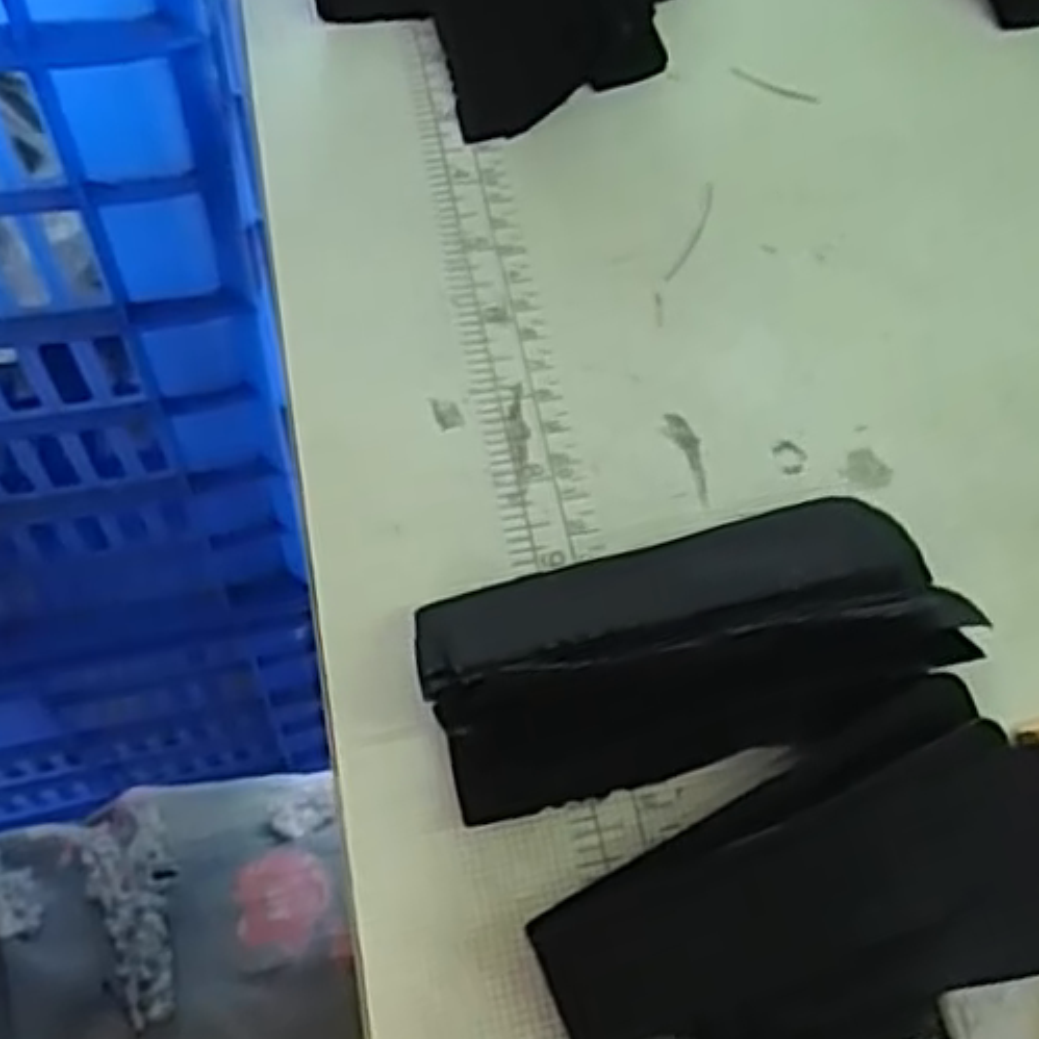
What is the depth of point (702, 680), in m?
0.264
